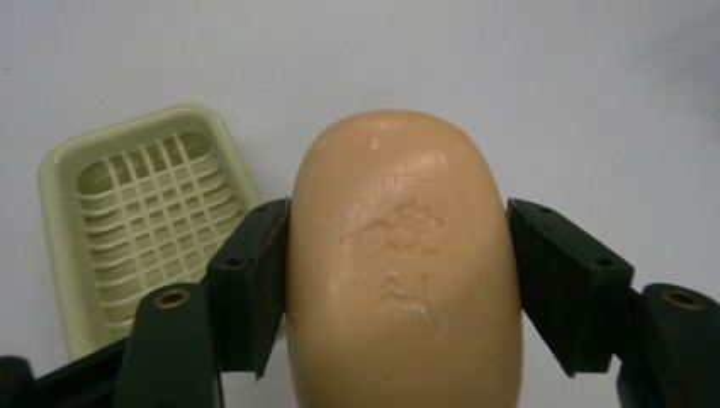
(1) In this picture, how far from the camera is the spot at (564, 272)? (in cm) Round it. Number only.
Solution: 7
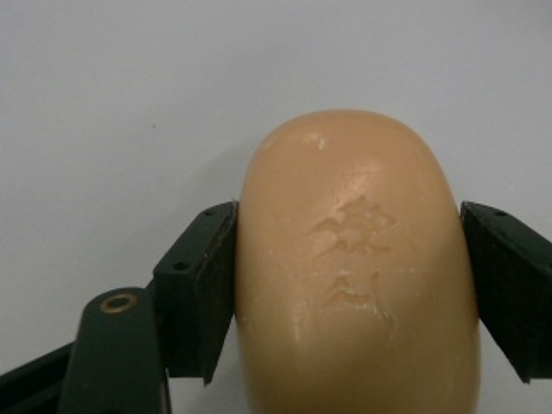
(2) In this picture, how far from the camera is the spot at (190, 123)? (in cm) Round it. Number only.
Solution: 15
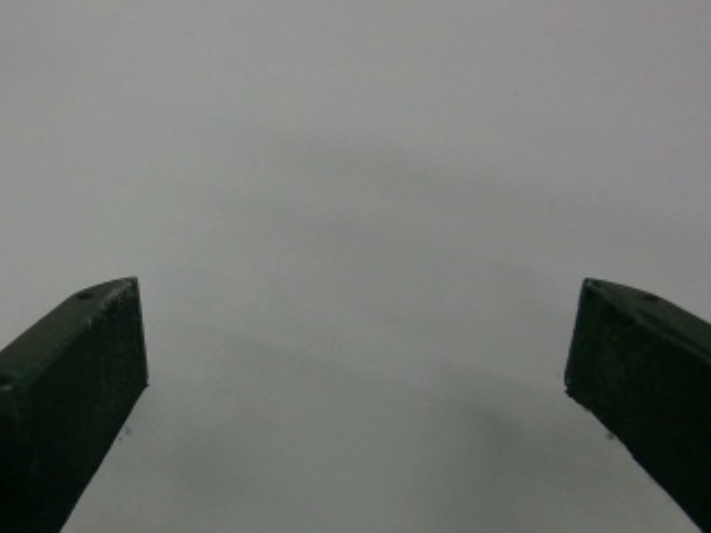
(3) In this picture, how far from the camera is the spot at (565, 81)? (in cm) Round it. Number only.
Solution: 18
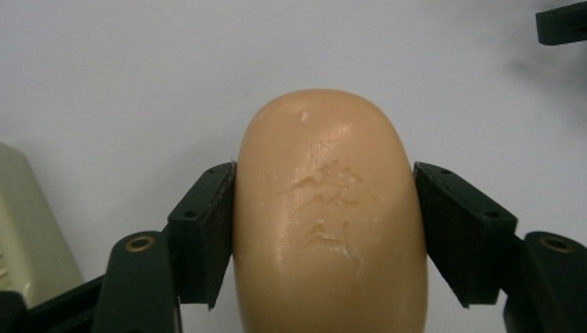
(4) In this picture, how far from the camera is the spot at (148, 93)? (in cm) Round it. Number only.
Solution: 20
